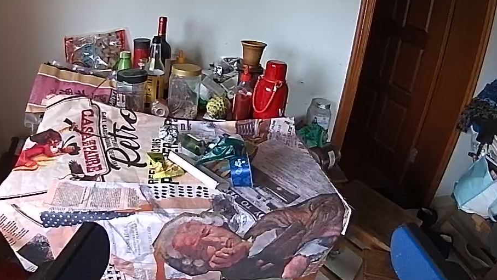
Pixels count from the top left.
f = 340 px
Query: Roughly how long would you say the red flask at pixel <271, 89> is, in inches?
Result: Around 6.8 inches, longest side.
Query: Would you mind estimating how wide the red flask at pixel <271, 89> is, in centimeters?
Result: Probably around 10.4 centimeters.
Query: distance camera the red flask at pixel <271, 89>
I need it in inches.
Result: Close to 39.7 inches.
